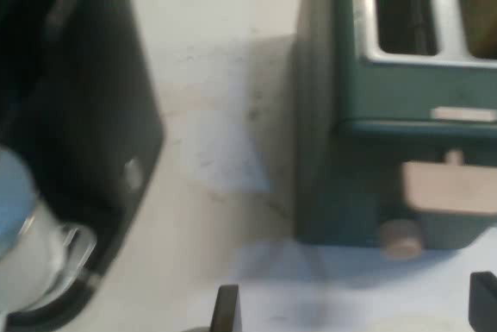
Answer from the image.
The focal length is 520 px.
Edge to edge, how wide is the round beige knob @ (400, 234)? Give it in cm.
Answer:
It measures about 2.6 cm.
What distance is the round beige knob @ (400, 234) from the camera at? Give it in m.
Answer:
0.344 m.
